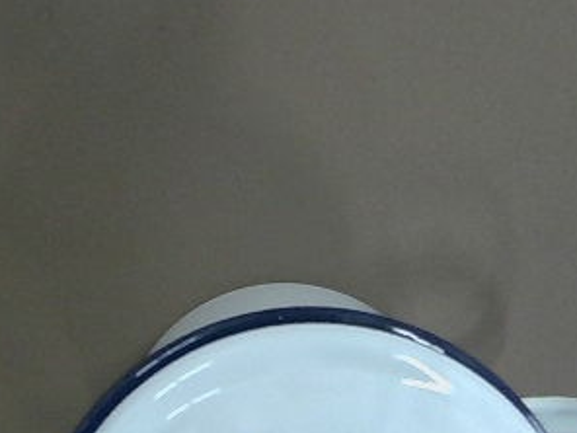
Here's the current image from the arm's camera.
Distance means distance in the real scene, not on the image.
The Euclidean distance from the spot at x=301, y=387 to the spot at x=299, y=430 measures 8 millimeters.
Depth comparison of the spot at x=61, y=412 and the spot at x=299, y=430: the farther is the spot at x=61, y=412.
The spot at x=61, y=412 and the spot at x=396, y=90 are 140 millimeters apart.
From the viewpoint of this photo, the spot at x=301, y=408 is 170 millimeters away.
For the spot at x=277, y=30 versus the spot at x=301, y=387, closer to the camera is the spot at x=301, y=387.
